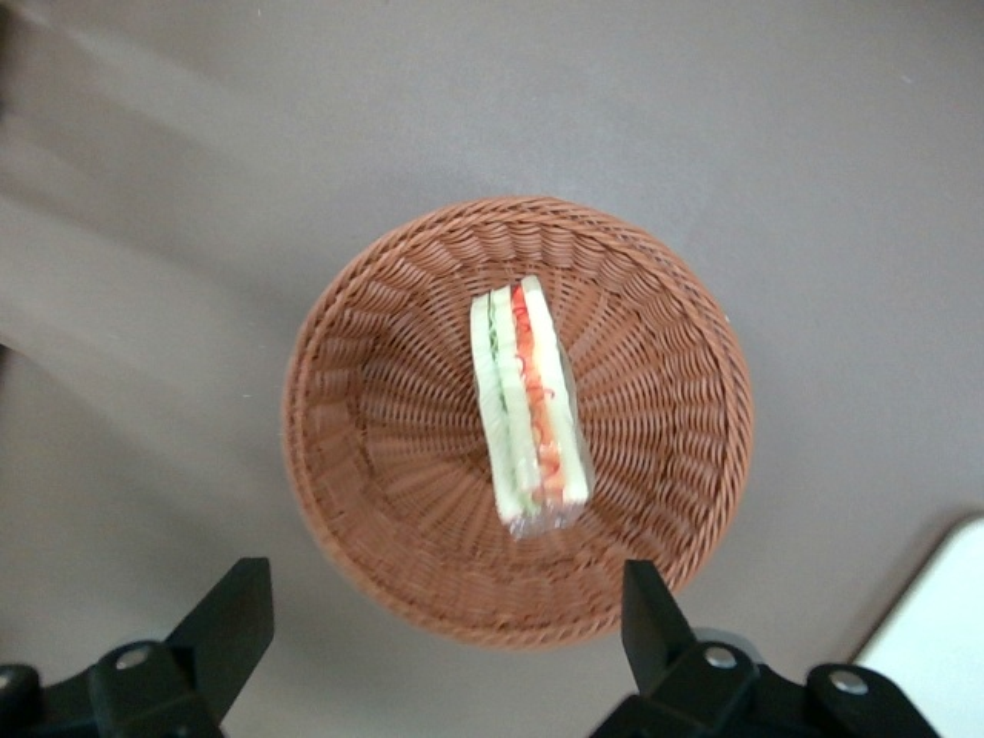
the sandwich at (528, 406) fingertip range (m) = 0.166
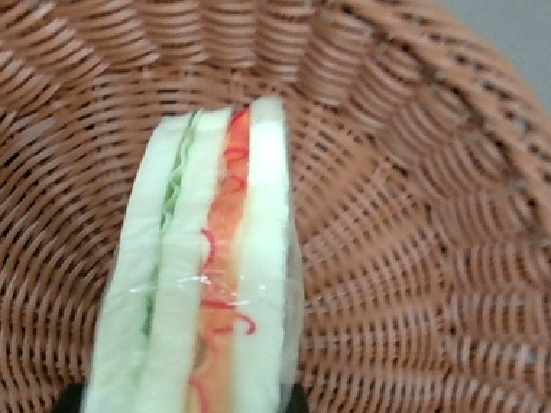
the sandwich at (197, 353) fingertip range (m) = 0.025
